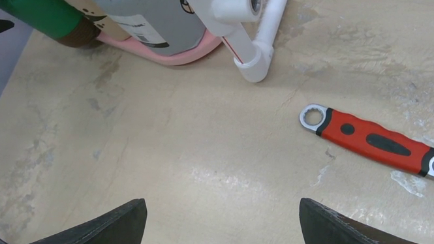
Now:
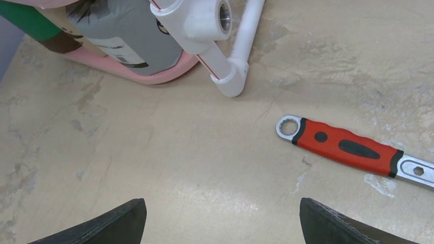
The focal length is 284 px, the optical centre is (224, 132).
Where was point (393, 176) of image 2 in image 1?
[424, 175]
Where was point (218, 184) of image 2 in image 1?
[236, 172]
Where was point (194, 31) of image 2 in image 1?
[222, 11]
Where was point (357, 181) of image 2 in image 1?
[384, 178]
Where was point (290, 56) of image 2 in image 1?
[318, 41]
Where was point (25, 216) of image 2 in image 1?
[43, 192]
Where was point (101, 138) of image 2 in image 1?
[118, 118]
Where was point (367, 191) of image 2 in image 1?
[394, 188]
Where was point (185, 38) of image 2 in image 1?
[212, 18]
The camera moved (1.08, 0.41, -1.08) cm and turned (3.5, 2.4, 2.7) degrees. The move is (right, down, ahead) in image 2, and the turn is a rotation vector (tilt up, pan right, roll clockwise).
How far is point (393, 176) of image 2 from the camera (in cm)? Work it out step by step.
Match in image 1: (424, 175)
Lens distortion: small
Without the rotation = (424, 175) rotated by (-3.5, -2.4, -2.7) degrees = (411, 182)
Disparity in x = 411 − 393 = 18 px
Pixels from centre = 411 − 224 = 187 px
Depth = (focal length × move right − pixels from centre × move ahead) ÷ disparity = (284 × 1.08 − 187 × (-1.08)) ÷ 18 = (306.72 − (-201.96)) ÷ 18 = 508.68 ÷ 18 = 28.3 cm
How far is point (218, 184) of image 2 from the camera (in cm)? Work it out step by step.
Match in image 1: (236, 172)
Lens distortion: small
Without the rotation = (236, 172) rotated by (-3.5, -2.4, -2.7) degrees = (226, 189)
Disparity in x = 226 − 218 = 8 px, too small to triangulate
Depth ≈ 35.3 cm
